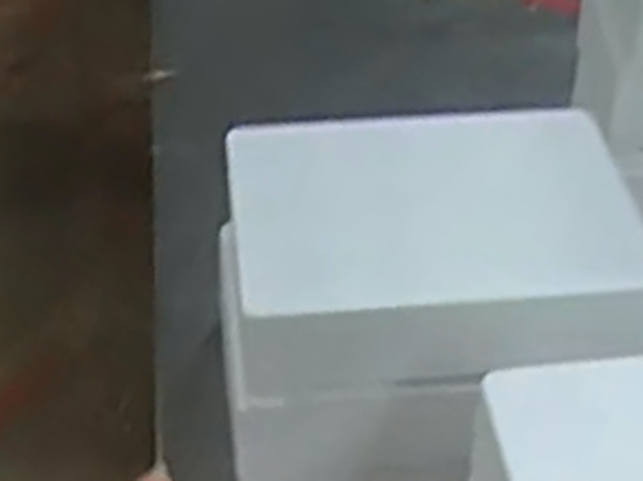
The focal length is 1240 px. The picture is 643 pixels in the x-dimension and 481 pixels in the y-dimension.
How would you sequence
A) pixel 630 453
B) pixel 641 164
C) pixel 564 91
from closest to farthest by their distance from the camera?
1. pixel 630 453
2. pixel 641 164
3. pixel 564 91

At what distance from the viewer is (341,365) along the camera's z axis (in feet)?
2.542

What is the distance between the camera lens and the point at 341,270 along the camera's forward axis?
2.544 ft

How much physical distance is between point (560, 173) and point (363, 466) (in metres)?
0.245

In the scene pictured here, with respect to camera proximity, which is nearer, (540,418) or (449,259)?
(540,418)

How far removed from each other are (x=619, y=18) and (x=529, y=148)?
0.671ft

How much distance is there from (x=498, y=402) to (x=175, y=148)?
60.6cm

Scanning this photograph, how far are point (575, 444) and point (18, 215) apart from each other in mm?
1864

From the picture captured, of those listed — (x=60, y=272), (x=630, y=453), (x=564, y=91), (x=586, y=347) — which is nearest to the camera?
(x=630, y=453)

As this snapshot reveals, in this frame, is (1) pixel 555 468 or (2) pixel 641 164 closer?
(1) pixel 555 468

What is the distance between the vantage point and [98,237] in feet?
7.673

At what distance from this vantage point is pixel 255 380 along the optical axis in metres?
0.787

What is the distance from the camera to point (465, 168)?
2.868 feet

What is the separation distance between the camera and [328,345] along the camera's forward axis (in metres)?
0.764

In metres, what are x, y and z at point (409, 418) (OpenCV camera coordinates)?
(0.057, 0.115, 0.803)

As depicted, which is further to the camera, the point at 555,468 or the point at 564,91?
the point at 564,91

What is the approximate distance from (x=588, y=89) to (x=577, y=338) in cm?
44.7

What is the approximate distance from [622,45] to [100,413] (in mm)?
1384

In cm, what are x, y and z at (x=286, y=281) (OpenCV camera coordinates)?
(-2.1, 2.5, 76.0)

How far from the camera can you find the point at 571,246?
2.637 ft

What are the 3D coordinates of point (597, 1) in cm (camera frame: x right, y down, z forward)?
(25.3, -22.0, 112.3)

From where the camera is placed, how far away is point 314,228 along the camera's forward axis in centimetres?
80.7

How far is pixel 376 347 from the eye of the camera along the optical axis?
77.0 centimetres
